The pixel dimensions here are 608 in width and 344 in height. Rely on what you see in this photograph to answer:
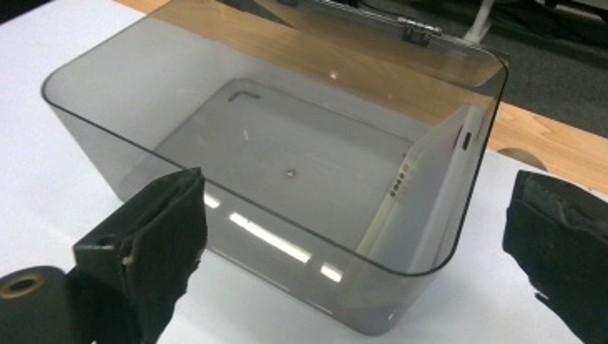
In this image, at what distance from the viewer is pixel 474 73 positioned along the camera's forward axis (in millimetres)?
239

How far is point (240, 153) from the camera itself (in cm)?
29.9

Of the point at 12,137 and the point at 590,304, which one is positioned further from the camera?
the point at 12,137

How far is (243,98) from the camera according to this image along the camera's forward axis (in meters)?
0.340

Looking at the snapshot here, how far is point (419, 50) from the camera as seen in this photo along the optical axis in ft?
0.820

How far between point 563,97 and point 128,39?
4.959 ft

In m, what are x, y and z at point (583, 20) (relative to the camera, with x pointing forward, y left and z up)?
(1.588, -1.285, 0.695)

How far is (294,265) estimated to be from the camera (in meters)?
0.183

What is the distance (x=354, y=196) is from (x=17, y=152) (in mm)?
275

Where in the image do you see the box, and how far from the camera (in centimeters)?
[283,152], 30.1 centimeters

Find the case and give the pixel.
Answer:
[432,195]

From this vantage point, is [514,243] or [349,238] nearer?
[514,243]

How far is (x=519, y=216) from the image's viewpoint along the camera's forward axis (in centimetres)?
8.4

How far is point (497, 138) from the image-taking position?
339 millimetres

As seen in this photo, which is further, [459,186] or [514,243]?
[459,186]

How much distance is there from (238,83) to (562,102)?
1370mm

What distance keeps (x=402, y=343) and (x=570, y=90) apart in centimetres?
150.1

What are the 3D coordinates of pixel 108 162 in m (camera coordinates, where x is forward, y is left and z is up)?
(0.218, 0.115, 0.006)

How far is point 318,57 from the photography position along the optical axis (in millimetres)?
300
